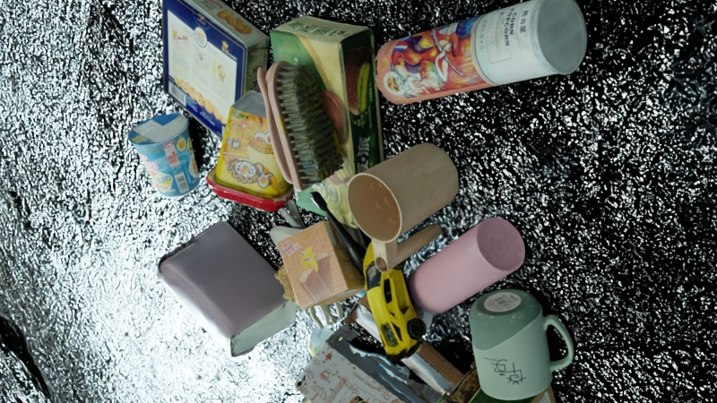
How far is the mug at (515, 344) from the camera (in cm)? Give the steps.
Opposite edges: (514, 288), (514, 400)
Real span parallel to the image plane ≈ 12.7 cm
Apparent span = 400 - 288 = 112 px
Focal length ≈ 820 px
Distance = focal length × real span / apparent span = 820 × 12.7 / 112 = 93.0 cm
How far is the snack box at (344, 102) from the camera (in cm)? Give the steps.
Opposite edges: (285, 23), (351, 225)
Real span parallel to the image plane ≈ 26.0 cm
Apparent span = √((351 - 285)² + (225 - 23)²) = 213 px
Distance = focal length × real span / apparent span = 820 × 26.0 / 213 = 100.1 cm
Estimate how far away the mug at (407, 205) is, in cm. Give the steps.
Opposite edges: (353, 221), (456, 170)
Real span parallel to the image plane ≈ 13.2 cm
Apparent span = √((456 - 353)² + (221 - 170)²) = 115 px
Distance = focal length × real span / apparent span = 820 × 13.2 / 115 = 94.1 cm
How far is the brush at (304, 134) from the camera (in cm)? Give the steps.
Opposite edges: (278, 61), (318, 183)
Real span parallel to the image plane ≈ 14.8 cm
Apparent span = √((318 - 278)² + (183 - 61)²) = 128 px
Distance = focal length × real span / apparent span = 820 × 14.8 / 128 = 94.8 cm
